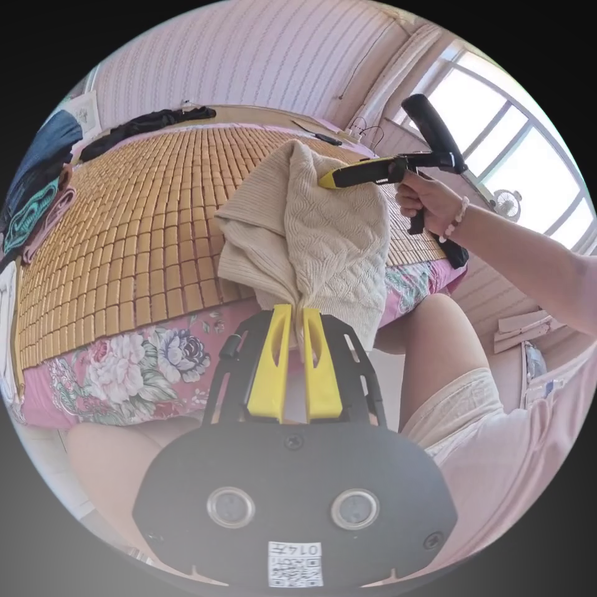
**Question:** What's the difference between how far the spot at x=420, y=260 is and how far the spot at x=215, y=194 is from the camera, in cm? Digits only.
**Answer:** 16.2

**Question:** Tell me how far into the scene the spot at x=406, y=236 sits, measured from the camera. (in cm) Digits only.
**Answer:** 49.1

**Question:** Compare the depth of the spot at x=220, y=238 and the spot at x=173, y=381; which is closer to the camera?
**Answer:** spot at x=173, y=381

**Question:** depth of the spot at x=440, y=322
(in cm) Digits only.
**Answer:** 32.3

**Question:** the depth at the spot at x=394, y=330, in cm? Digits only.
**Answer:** 45.2

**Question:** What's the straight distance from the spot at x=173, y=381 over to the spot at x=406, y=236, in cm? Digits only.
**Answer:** 67.9

